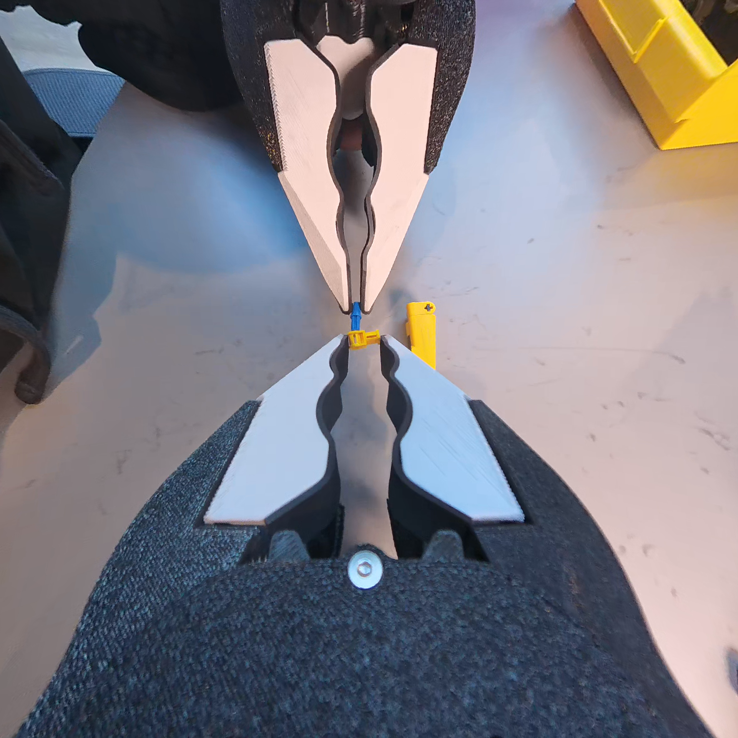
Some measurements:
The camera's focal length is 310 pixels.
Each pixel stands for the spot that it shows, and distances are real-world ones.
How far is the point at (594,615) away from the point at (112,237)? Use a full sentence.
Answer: Taking depth into account, the point at (594,615) and the point at (112,237) are 11.0 inches apart.
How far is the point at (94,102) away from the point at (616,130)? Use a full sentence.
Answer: Taking depth into account, the point at (94,102) and the point at (616,130) are 19.2 inches apart.
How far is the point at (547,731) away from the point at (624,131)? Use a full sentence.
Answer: Taking depth into account, the point at (547,731) and the point at (624,131) are 13.7 inches apart.
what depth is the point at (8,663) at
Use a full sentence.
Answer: From the lens, the point at (8,663) is about 5.3 inches away.
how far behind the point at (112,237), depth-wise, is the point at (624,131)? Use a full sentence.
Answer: The range offset of the point at (624,131) beyond the point at (112,237) is 1.5 inches.
